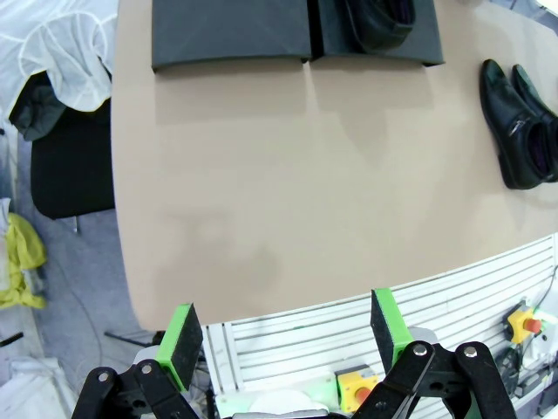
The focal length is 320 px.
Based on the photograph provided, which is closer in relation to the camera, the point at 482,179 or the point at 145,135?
the point at 145,135

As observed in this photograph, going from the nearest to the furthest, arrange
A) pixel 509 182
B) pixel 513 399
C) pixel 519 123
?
pixel 519 123 → pixel 509 182 → pixel 513 399

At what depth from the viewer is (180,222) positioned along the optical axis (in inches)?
16.46

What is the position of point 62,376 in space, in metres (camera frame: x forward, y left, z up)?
(1.137, 1.088, -0.794)

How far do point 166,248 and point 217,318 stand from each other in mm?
121

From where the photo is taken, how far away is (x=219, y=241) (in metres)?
0.426

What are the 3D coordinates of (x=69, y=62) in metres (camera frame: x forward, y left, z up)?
(0.691, 0.620, 0.443)

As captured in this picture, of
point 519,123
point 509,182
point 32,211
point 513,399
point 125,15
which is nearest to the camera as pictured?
point 125,15

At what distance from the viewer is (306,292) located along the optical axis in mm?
444

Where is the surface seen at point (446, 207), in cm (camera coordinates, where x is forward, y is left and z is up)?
(48.9, -27.8, 1.3)

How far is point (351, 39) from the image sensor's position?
39.3cm

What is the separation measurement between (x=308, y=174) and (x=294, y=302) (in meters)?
0.184

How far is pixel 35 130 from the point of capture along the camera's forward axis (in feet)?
2.599

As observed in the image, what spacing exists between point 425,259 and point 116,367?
1.391 meters

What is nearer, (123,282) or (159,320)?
(159,320)

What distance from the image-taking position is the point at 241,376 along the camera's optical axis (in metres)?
0.561

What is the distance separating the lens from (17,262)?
1015 mm

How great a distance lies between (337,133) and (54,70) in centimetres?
84.5

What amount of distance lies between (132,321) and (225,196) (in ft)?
3.631

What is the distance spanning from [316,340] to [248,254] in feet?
0.888

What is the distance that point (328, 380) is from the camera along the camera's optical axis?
582mm

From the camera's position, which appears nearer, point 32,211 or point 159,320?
point 159,320

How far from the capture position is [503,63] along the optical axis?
53.2 cm
